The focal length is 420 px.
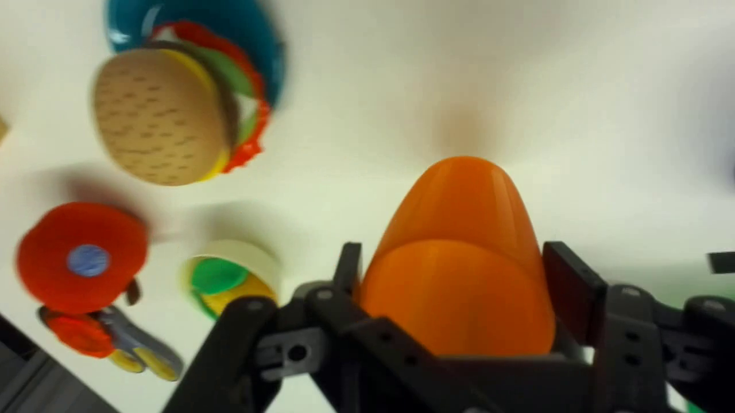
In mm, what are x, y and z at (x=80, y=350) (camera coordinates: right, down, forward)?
(-309, 154, 451)

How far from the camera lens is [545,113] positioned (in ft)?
0.712

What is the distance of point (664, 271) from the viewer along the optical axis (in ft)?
0.864

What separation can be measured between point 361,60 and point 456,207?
106 mm

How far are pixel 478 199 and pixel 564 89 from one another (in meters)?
0.091

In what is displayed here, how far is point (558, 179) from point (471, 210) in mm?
112

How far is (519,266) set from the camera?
136 millimetres

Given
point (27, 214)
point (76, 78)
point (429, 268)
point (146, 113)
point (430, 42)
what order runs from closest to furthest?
point (429, 268), point (146, 113), point (430, 42), point (76, 78), point (27, 214)

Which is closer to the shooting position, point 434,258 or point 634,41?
point 434,258

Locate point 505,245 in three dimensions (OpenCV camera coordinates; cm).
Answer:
(4.6, 1.3, 14.1)

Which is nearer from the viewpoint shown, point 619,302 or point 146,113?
point 619,302

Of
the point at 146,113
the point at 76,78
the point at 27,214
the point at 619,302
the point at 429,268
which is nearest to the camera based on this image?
the point at 619,302

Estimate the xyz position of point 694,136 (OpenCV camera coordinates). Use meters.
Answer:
(0.162, -0.035, 0.209)

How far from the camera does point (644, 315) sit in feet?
0.353

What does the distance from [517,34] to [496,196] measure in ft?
0.276

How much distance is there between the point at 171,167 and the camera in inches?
7.81

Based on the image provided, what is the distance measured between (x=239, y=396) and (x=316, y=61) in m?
0.183

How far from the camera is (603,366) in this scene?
0.273ft

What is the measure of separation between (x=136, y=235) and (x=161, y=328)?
17.1 centimetres

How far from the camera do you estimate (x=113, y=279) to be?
0.303 metres

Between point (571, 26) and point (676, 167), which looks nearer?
point (571, 26)

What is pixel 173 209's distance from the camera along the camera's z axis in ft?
1.056

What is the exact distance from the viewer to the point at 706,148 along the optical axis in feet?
0.695
